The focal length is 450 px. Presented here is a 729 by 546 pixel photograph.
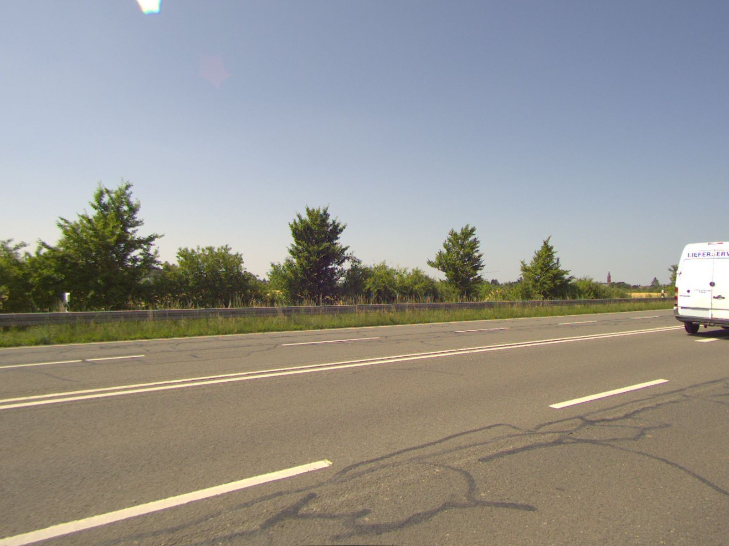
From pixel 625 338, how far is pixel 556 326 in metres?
3.21

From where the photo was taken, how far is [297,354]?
336 inches

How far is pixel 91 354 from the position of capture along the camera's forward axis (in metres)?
8.72

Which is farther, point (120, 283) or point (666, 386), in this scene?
point (120, 283)

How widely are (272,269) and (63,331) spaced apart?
11.0 metres

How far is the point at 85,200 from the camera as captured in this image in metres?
17.1

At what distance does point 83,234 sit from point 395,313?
12211 mm

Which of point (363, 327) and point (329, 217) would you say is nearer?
point (363, 327)

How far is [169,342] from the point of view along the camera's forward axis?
10943mm

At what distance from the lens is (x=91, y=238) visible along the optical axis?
1644 cm

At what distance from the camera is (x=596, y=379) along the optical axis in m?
6.76

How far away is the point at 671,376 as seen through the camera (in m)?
7.07

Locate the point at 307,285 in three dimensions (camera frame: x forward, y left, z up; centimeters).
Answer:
(2224, 285, -58)

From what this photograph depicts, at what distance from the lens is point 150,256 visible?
759 inches

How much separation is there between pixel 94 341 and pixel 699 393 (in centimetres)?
1236

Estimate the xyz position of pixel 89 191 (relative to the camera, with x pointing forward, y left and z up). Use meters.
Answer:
(16.66, 10.36, 2.96)

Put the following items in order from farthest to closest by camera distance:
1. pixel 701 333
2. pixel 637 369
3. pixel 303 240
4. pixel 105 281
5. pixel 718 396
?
pixel 303 240 → pixel 105 281 → pixel 701 333 → pixel 637 369 → pixel 718 396

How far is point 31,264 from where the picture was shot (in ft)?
52.6

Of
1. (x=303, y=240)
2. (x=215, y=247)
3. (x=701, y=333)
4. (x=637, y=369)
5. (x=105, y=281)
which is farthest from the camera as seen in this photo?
(x=303, y=240)

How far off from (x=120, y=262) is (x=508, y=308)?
17.9 metres

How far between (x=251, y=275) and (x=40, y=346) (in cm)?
1155

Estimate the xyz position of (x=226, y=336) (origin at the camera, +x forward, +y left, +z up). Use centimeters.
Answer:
(1229, 381, -170)

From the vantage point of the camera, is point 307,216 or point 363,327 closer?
point 363,327
